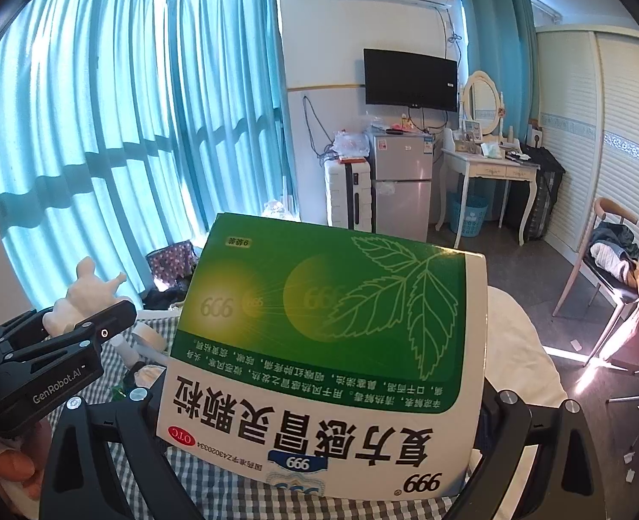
depth check: the surface at x=493, y=342 vs the surface at x=380, y=215, which is farther
Answer in JSON.

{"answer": "surface at x=380, y=215"}

Quick check: how far is the surface at x=493, y=342 from the surface at x=437, y=237? I need it in m. Answer in JSON.

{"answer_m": 1.68}

closer one? the surface at x=109, y=303 / the surface at x=173, y=221
Answer in JSON.

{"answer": "surface at x=109, y=303"}

How much more distant than the surface at x=420, y=311 is the surface at x=437, y=237? I need it in m. Answer in JSON.

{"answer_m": 1.87}

camera to the surface at x=346, y=85 distance pls
I need it in m. Answer in JSON.

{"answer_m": 1.57}

How far off is the surface at x=173, y=221 from the surface at x=380, y=215? I need it in m. Answer in JSON.

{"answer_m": 1.53}

Checking: how far is the surface at x=346, y=85 from the surface at x=420, y=311? I need it in m. Answer in JSON.

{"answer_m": 1.95}

